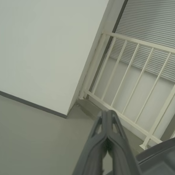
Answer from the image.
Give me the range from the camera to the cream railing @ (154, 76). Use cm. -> Roughly 143.9cm.
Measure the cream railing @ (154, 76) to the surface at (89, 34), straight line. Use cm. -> Roughly 77.1cm.
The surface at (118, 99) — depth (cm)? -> Roughly 168.1cm.
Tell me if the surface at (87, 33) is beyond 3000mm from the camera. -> No.
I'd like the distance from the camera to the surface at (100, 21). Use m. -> Roughly 1.204m.
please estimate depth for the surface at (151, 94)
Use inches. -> Roughly 55.9in.
